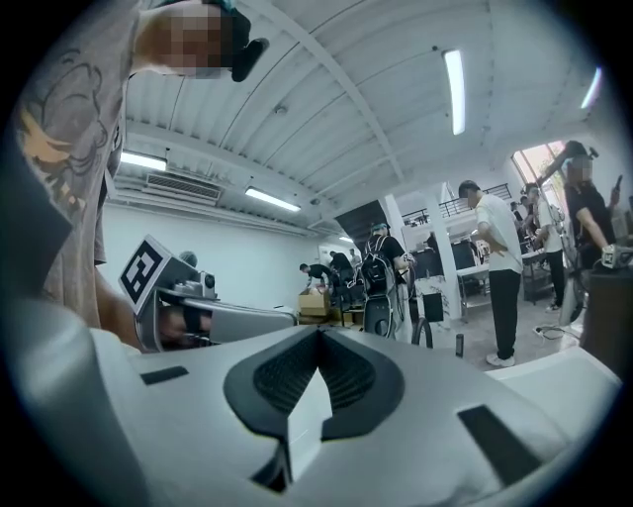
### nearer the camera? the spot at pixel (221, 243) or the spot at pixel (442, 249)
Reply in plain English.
Should be the spot at pixel (442, 249).

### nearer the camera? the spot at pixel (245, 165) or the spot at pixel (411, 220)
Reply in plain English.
Should be the spot at pixel (245, 165).

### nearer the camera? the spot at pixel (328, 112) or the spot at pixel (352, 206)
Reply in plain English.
Should be the spot at pixel (328, 112).

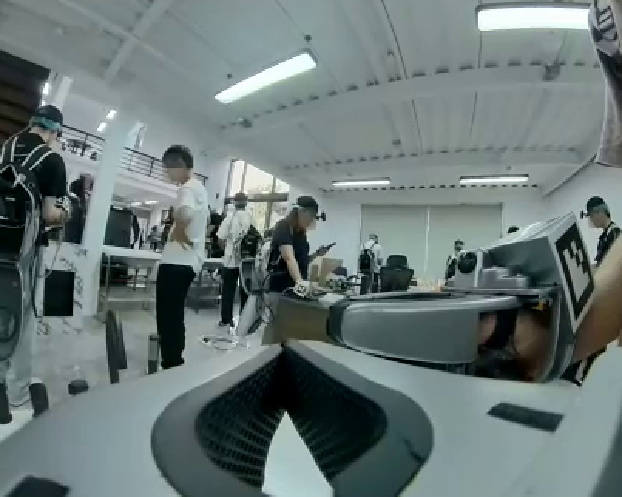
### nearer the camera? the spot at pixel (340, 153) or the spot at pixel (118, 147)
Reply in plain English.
Should be the spot at pixel (118, 147).

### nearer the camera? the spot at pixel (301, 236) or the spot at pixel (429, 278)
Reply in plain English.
Should be the spot at pixel (301, 236).

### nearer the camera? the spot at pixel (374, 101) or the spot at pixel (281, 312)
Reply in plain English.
Should be the spot at pixel (281, 312).

